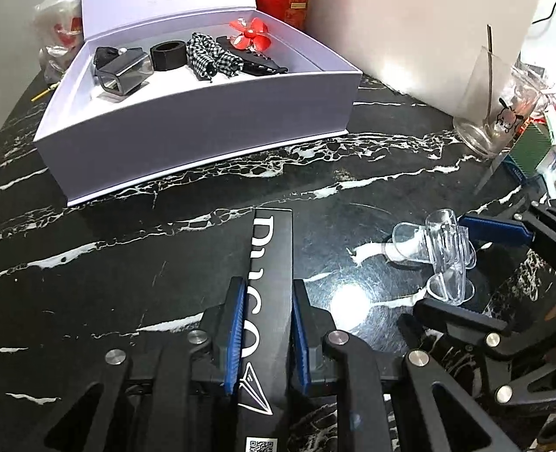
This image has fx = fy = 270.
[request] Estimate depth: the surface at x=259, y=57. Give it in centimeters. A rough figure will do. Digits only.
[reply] 24
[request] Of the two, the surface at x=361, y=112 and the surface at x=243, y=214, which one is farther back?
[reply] surface at x=361, y=112
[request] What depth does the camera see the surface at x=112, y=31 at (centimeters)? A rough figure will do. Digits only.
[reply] 21
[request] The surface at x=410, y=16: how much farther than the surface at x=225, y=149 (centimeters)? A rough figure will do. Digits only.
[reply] 3
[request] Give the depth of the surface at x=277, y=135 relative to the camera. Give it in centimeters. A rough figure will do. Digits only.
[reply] 18
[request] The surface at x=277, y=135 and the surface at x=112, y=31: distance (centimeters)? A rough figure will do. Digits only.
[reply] 26
